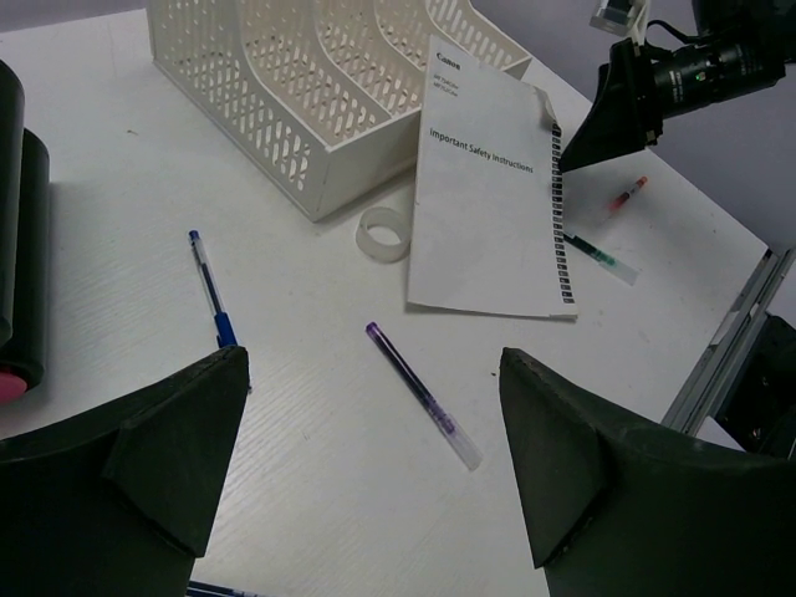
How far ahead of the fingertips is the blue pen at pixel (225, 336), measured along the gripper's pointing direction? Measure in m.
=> 0.134 metres
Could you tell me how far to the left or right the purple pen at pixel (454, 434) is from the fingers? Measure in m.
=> right: 0.057 metres
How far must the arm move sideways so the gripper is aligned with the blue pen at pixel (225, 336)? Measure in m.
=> left: 0.120 metres
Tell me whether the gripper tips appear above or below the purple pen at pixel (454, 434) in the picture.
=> above
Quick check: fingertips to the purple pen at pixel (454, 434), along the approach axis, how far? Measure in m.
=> 0.084 metres
